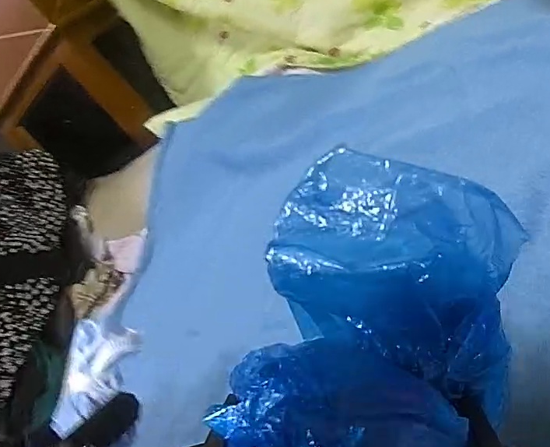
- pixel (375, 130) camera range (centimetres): 48
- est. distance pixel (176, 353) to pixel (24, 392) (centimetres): 30
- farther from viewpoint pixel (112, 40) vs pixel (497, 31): pixel (112, 40)
